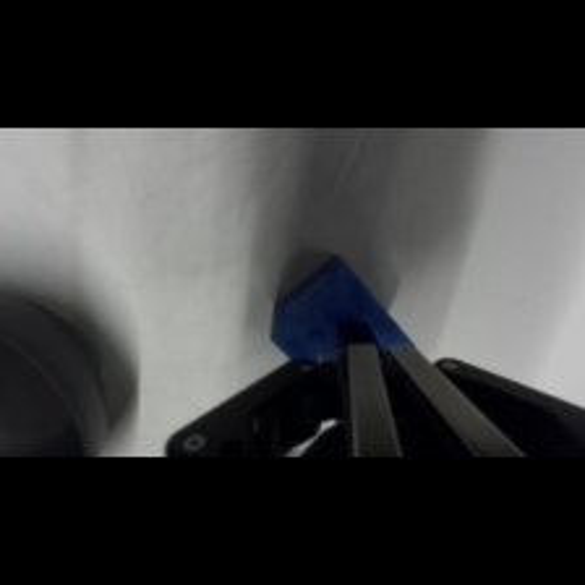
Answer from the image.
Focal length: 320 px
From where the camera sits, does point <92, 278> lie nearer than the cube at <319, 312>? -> Nope
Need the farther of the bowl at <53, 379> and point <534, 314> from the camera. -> Point <534, 314>
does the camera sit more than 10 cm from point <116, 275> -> Yep
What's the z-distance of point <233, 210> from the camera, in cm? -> 19.4 cm
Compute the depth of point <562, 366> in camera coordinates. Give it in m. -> 0.228 m
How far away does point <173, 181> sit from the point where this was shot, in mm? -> 189 mm
